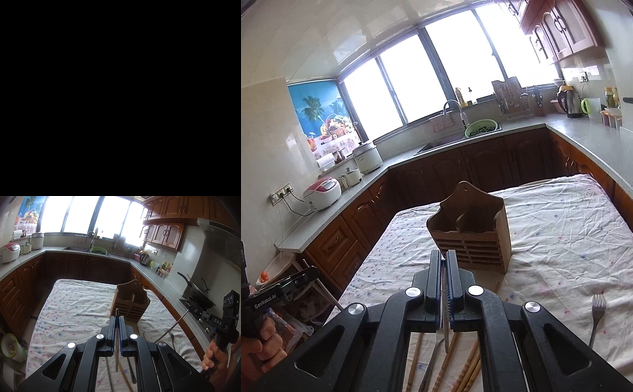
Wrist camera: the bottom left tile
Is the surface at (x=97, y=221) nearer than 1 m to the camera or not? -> Nope.
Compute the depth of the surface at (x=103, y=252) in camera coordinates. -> 1.55 m.
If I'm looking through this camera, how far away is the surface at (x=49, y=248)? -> 1.13 m.
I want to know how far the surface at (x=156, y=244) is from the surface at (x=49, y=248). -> 1.86 m.
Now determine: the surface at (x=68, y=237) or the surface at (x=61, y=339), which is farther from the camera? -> The surface at (x=68, y=237).
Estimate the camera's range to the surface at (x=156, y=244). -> 1.35 m.
